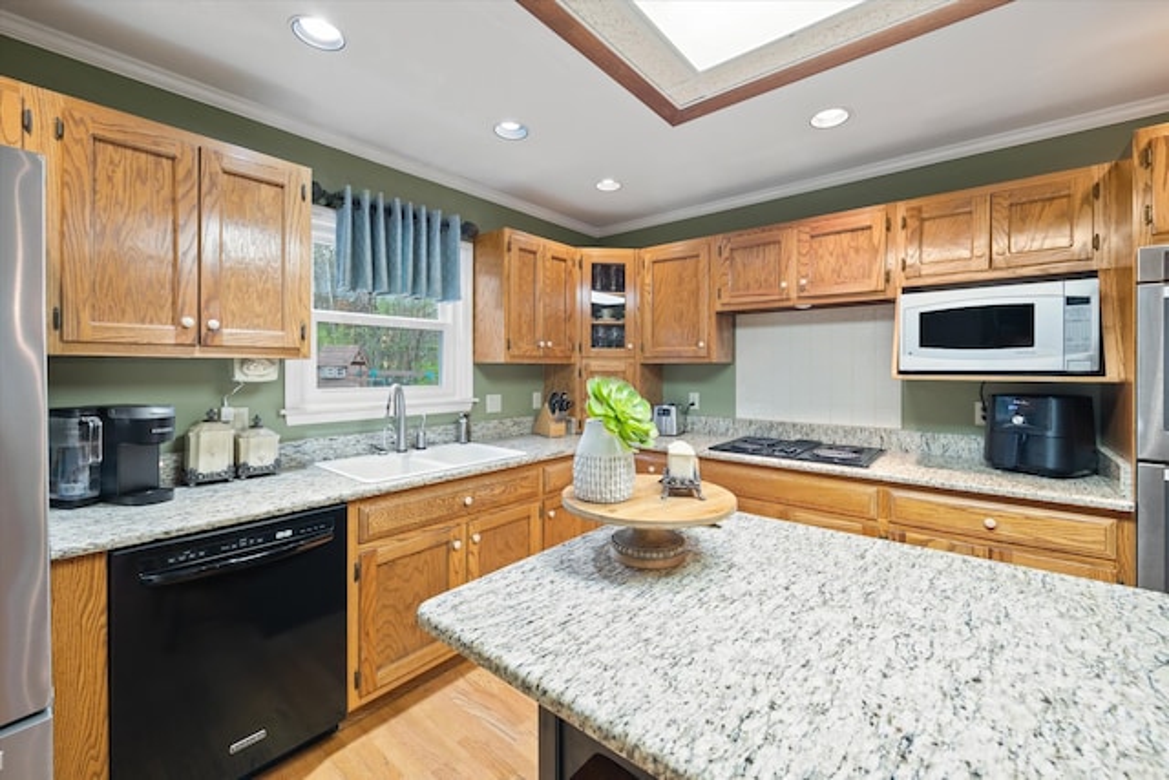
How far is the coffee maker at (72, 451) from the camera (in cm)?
153.7
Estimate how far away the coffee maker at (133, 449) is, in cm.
161.9
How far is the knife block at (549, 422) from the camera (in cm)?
329.3
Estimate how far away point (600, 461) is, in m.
1.088
